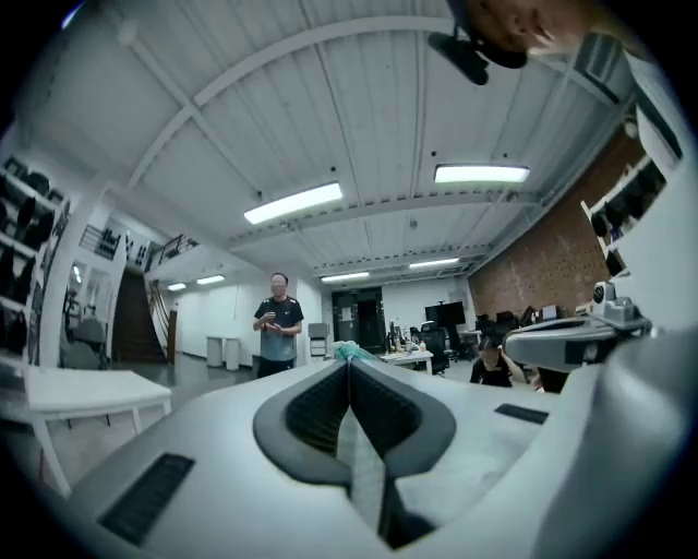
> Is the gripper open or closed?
The gripper's fingers come together at the tips, so it looks closed or nearly closed.
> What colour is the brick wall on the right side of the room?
The brick wall is reddish brown.
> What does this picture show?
A fisheye view from a gripper in a large white-ceilinged workshop or office, with a man standing in the middle distance, other people nearby, and desks and shelves around the room.
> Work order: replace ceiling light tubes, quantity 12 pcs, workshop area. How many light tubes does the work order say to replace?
The work order says to replace 12 pcs.
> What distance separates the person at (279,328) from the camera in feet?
about 5.1ft
